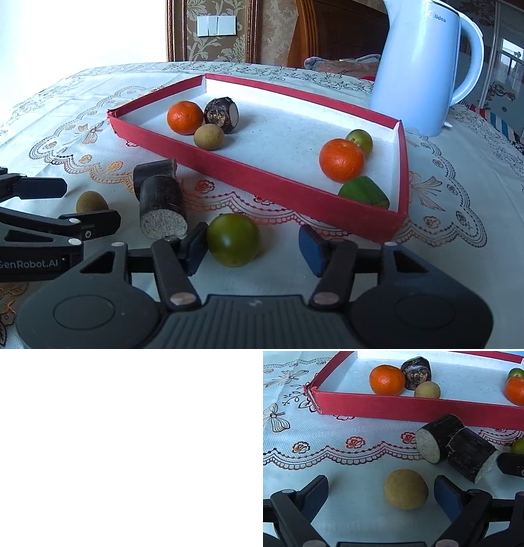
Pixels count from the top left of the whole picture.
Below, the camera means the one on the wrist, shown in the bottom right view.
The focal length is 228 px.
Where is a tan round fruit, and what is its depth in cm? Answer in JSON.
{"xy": [405, 489], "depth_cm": 14.6}
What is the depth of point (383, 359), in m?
0.385
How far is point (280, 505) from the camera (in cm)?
8.2
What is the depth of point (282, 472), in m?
0.181
